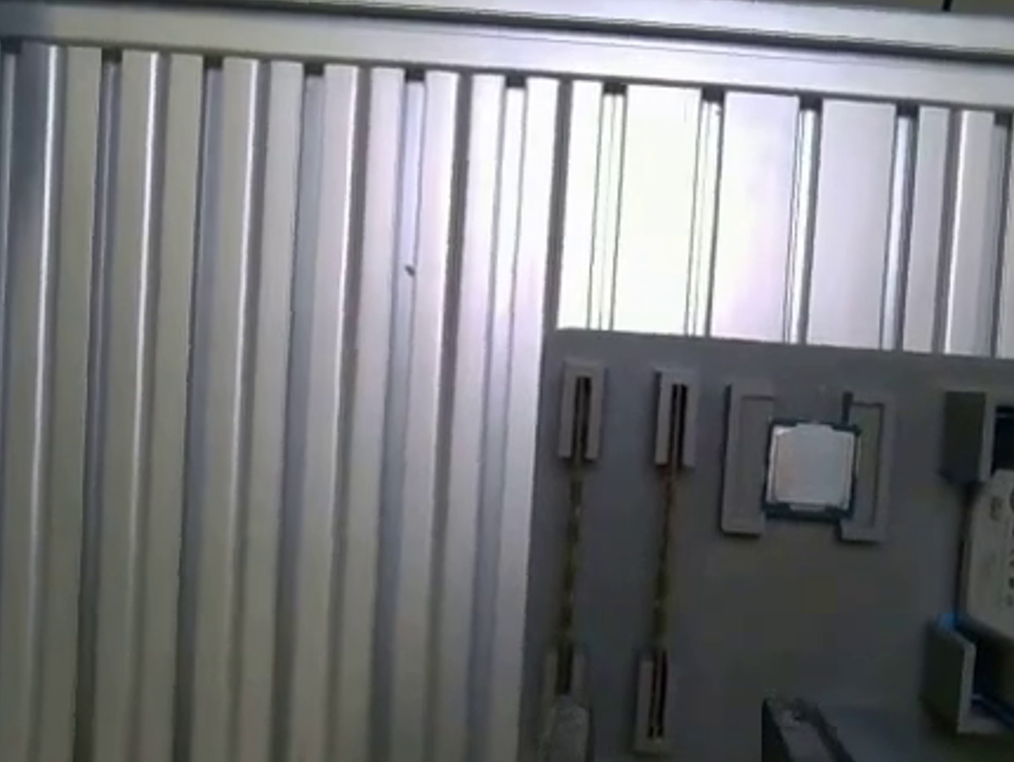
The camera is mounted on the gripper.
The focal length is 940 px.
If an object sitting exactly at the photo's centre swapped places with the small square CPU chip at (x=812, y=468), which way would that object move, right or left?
right
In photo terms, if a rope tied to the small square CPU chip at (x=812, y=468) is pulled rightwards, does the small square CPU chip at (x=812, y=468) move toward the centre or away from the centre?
away from the centre
